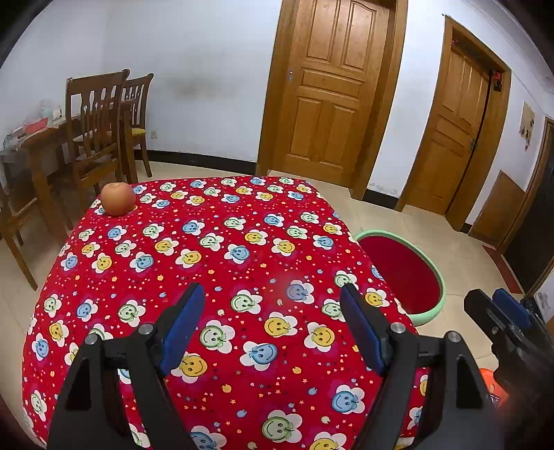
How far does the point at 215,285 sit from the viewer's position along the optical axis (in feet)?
0.846

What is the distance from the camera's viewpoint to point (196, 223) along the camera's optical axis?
1.153 feet

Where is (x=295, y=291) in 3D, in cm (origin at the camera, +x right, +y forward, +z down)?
(2.8, 26.9, 8.1)

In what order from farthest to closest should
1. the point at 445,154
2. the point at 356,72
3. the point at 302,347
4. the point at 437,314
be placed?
1. the point at 445,154
2. the point at 356,72
3. the point at 437,314
4. the point at 302,347

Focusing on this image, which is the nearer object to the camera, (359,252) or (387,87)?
(359,252)

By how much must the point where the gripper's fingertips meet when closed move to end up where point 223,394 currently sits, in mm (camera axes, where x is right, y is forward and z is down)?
(-48, 22, 121)

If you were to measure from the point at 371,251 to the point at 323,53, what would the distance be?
5.673ft

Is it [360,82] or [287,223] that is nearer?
[287,223]

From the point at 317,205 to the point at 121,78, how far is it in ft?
3.782

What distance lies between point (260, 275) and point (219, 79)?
1.742 meters

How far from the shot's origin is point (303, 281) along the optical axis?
28.4cm

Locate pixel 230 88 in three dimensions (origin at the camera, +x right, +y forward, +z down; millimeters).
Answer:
(-356, 1424, -1134)

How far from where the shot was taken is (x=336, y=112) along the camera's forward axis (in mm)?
1590

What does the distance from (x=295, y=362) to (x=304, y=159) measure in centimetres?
189.0

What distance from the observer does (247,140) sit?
5.533ft

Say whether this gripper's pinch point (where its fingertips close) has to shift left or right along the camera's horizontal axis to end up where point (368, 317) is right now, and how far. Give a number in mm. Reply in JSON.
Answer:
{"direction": "right", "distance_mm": 41}

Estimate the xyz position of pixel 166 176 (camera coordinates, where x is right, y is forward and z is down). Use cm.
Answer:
(-95.2, 166.3, -46.2)

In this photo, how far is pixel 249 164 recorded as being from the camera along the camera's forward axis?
1808mm

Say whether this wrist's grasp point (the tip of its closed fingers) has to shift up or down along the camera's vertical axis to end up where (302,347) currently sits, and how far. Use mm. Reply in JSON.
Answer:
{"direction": "down", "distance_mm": 95}

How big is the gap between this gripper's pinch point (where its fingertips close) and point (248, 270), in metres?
0.161

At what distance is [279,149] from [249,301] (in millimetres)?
1833

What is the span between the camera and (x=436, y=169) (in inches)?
65.35

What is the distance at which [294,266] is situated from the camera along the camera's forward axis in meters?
0.303

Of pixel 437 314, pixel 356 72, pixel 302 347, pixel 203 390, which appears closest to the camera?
pixel 203 390

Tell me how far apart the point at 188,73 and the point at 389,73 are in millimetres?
1636

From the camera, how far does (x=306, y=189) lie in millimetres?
514

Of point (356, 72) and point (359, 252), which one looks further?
point (356, 72)
